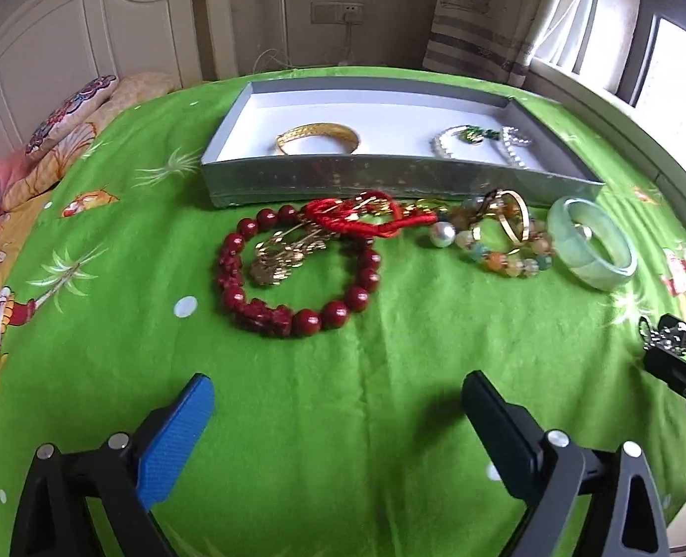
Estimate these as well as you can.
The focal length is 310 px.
The camera sees pixel x=327, y=535 at a depth of 3.1 inches.
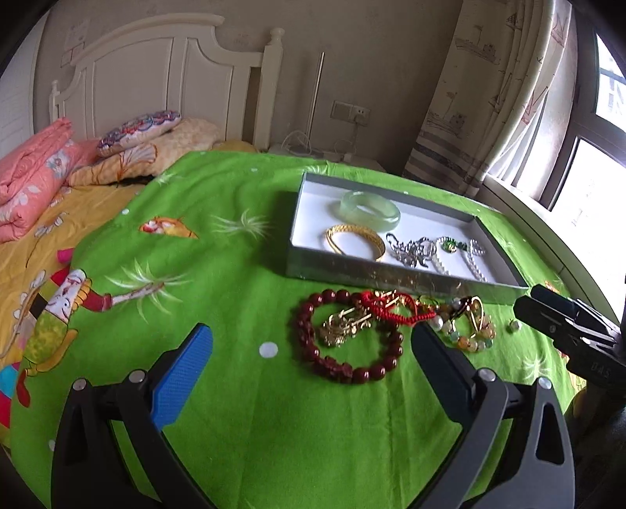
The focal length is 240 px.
The camera sees pixel x=261, y=114 at a depth of 35.0 inches.
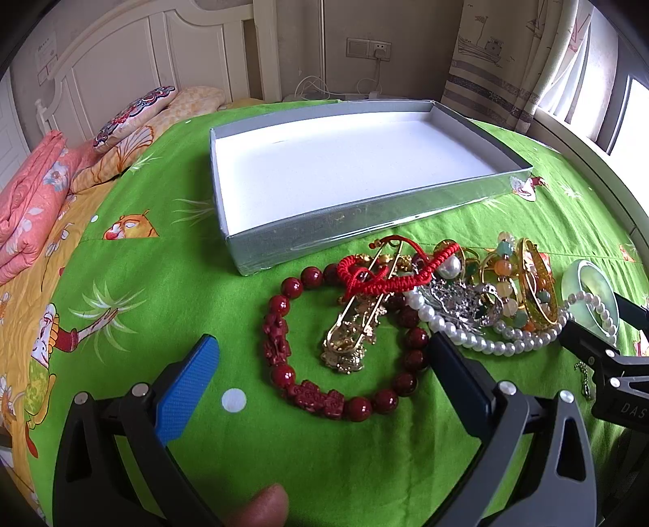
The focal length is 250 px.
The camera sees pixel x=374, y=365 at a depth of 4.2 inches.
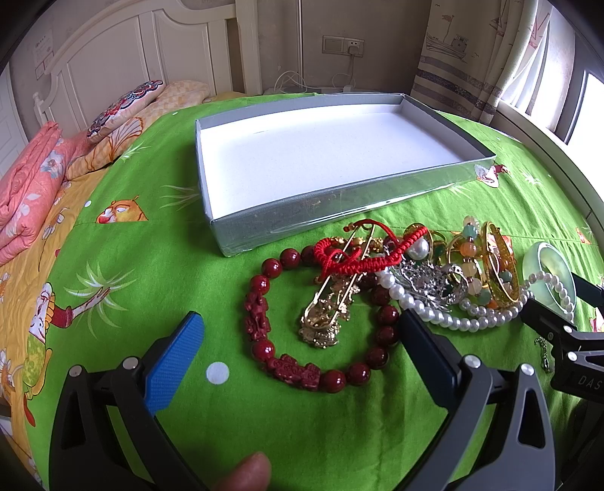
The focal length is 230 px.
The camera sees pixel x=239, y=360 at a depth of 4.0 inches.
